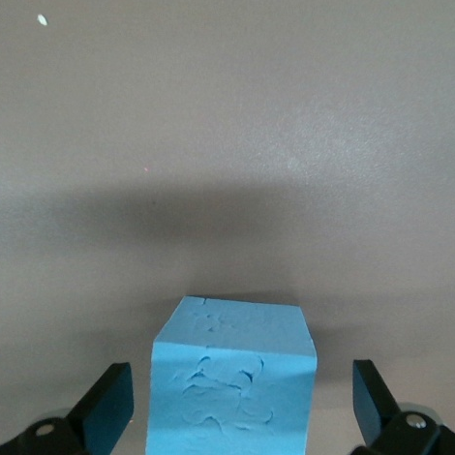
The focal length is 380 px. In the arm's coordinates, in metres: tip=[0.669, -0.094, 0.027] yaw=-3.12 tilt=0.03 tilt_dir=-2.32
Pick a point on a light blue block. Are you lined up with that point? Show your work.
Light blue block: at (233, 363)
Spot straight below the gripper: (242, 368)
Gap right in the image ≈ -0.003 m
Gap up in the image ≈ 0.014 m
Image right, in the arm's axes = (cos(yaw), sin(yaw)) = (cos(-3.12), sin(-3.12)) = (-1.000, -0.022)
Image up, in the arm's axes = (-sin(yaw), cos(yaw)) = (0.022, -1.000)
Move = gap right * image right + gap up * image up = -0.003 * (-1.000, -0.022) + 0.014 * (0.022, -1.000) = (0.003, -0.014) m
New position = tip + move = (0.669, -0.094) + (0.003, -0.014) = (0.672, -0.108) m
Length of the move = sqrt(0.003^2 + (-0.014)^2) = 0.014 m
Lined up (within 0.02 m)? 0.014 < 0.02, so yes
